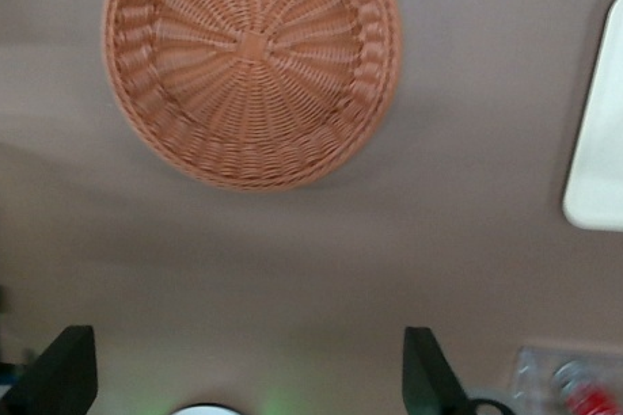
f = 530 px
- End effector frame, image vertical: up or down toward the basket at [254, 27]?
- up
- Estimate how much forward motion is left before the fingertips come level with the basket at [254, 27].
- about 15.9 inches
